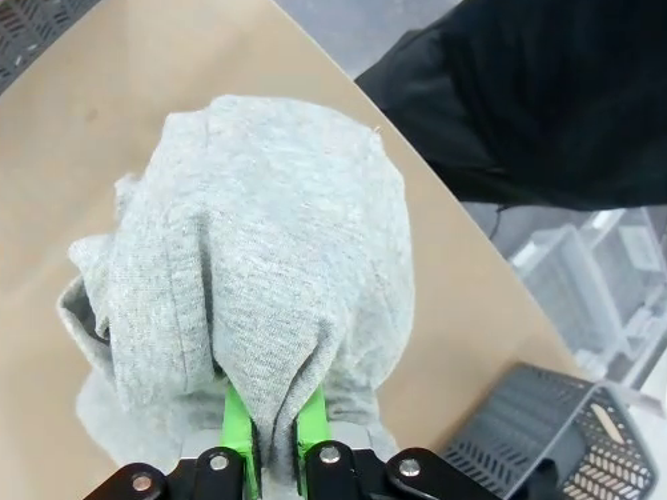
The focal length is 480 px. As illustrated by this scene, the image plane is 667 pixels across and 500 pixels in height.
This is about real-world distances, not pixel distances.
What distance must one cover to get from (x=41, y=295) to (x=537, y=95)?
511mm

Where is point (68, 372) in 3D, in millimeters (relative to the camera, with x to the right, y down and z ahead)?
(-231, 105, 370)

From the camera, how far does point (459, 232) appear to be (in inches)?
18.46

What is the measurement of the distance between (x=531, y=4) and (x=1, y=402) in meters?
0.63

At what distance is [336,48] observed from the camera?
1328mm

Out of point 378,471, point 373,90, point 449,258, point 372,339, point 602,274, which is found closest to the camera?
point 378,471

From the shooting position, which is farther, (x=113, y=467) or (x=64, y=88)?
(x=113, y=467)

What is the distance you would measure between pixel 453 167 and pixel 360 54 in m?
0.84

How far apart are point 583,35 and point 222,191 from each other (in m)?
0.39

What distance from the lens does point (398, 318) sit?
17.0 centimetres

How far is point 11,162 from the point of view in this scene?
34.8 centimetres

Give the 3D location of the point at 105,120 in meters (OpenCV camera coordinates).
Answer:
(-0.191, -0.112, 0.371)

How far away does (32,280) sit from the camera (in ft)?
1.18

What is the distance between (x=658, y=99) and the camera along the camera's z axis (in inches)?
13.10

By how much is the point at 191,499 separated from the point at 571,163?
1.657 feet

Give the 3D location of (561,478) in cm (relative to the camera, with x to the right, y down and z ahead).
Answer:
(30.1, 28.9, 53.3)

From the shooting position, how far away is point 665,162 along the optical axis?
0.38 m

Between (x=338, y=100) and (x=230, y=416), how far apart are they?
0.36 meters

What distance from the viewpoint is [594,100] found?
0.40m

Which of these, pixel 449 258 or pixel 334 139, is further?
pixel 449 258

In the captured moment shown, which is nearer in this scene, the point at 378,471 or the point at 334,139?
the point at 378,471

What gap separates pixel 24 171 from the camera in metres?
0.35

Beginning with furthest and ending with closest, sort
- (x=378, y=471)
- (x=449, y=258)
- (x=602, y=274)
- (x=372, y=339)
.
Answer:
(x=602, y=274) → (x=449, y=258) → (x=372, y=339) → (x=378, y=471)
